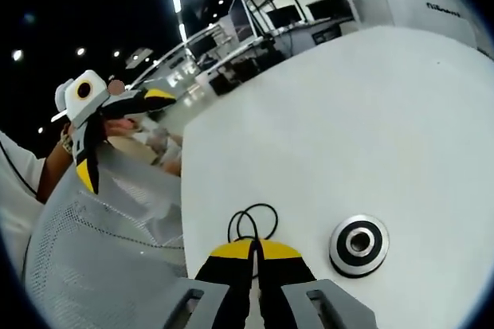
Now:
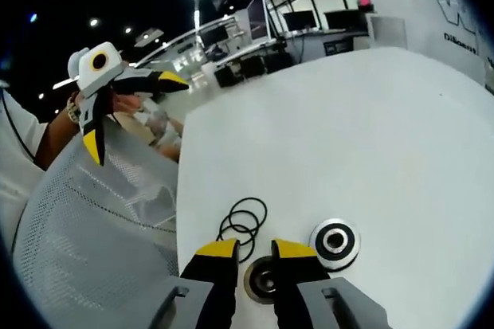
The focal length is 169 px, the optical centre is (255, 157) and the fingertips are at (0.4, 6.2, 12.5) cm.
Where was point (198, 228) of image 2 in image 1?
[206, 239]
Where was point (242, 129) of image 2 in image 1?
[241, 131]
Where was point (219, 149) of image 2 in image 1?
[220, 155]
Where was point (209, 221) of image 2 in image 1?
[216, 231]
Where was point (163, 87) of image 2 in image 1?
[151, 105]
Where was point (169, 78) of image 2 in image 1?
[154, 95]
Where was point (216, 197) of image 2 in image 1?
[222, 205]
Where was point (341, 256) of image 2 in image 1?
[369, 260]
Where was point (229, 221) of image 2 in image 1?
[237, 231]
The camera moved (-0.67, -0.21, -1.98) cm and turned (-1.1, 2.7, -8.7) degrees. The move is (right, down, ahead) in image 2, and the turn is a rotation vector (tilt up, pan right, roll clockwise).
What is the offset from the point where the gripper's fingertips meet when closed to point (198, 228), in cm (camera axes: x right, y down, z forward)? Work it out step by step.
Same point in image 1: (206, 239)
Lens distortion: too large to triangulate
Depth ≈ 17.9 cm
Right of the camera ≈ -6.7 cm
Down from the camera ≈ 8.3 cm
From the fingertips = (right, down, depth) − fingertips = (-6.7, 8.3, 17.9) − (0.4, 6.2, 12.5) = (-7.1, 2.1, 5.4) cm
Between the fingers? no
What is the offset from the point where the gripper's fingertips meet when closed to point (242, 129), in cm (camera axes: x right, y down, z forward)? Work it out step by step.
Same point in image 1: (241, 131)
Lens distortion: small
Without the rotation = (241, 131) rotated by (1.1, -2.7, 8.7) degrees = (237, 125)
Disparity in x = 237 − 242 = -5 px, too small to triangulate
Depth ≈ 31.2 cm
Right of the camera = (x − centre x) × depth ÷ focal length = (242 − 255) × 31.2 ÷ 169 = -2.4 cm
Down from the camera = (y − centre y) × depth ÷ focal length = (129 − 157) × 31.2 ÷ 169 = -5.2 cm
From the fingertips = (right, down, depth) − fingertips = (-2.4, -5.2, 31.2) − (0.4, 6.2, 12.5) = (-2.8, -11.4, 18.7) cm
Between the fingers? no
